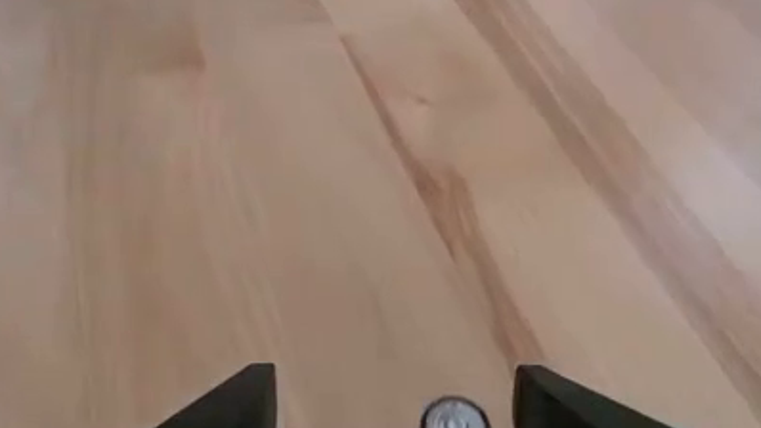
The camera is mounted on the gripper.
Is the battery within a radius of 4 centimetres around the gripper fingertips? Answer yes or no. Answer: yes
